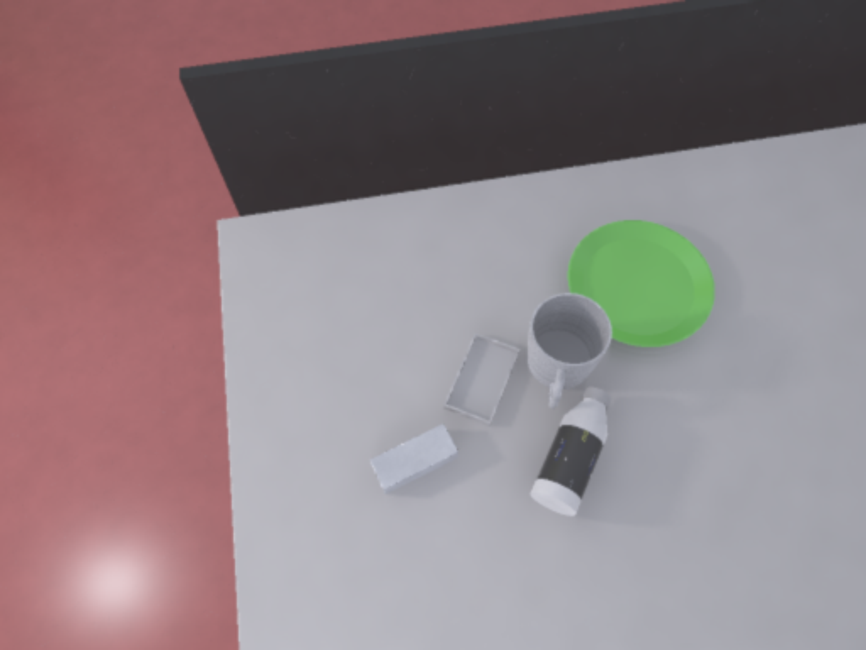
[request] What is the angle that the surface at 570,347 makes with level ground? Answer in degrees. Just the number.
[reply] 0
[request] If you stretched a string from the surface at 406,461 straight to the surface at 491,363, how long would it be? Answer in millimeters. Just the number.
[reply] 160
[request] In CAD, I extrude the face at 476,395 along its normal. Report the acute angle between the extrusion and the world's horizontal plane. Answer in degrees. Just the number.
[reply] 90
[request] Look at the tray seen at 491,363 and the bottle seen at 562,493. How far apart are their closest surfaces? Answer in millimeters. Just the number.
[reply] 72
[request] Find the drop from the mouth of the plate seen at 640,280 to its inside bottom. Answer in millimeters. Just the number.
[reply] 12
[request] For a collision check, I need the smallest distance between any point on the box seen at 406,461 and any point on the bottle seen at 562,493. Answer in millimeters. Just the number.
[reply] 88
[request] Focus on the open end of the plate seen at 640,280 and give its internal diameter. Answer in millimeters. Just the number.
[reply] 175
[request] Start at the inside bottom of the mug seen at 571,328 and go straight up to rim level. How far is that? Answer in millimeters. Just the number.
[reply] 80
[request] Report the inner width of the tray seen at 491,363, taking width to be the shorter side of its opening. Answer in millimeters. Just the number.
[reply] 53
